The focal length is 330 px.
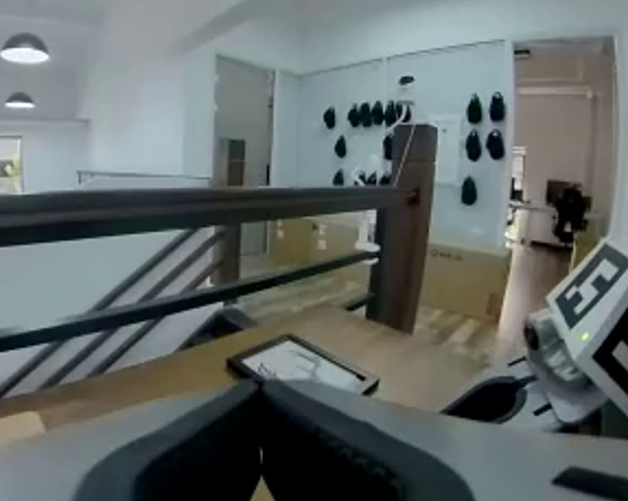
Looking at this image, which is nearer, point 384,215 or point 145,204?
point 145,204

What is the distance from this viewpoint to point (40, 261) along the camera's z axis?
1.437 m

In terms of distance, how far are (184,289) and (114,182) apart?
0.868 m

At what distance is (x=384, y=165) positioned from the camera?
3.412 metres

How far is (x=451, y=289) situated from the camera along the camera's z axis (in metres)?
2.653

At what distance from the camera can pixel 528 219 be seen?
5.394 meters

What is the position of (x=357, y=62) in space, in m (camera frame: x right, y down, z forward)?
(0.546, -2.081, 3.373)

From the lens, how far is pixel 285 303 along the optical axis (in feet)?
8.660

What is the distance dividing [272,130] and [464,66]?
2.207 metres

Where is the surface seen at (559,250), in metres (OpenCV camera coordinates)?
(4.171, 0.066, 5.151)

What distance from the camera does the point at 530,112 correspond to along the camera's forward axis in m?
5.082

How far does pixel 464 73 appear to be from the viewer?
2.723 metres

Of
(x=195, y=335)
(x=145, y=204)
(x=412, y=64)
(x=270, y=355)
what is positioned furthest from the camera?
(x=412, y=64)

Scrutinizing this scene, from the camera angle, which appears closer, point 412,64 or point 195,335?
point 195,335

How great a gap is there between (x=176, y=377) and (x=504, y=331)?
252.8cm

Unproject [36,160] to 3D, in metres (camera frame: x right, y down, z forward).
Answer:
(-4.953, -1.569, 4.496)

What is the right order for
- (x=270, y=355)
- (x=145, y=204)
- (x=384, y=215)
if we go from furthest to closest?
(x=384, y=215) → (x=270, y=355) → (x=145, y=204)

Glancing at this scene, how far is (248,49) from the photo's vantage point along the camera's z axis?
3.262m

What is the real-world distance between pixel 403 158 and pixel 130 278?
1.686 metres

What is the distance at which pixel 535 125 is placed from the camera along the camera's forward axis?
16.699 ft

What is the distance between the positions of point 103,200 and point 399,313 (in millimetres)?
1236

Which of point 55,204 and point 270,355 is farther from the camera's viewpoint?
point 270,355

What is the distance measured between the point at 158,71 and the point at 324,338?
3571mm
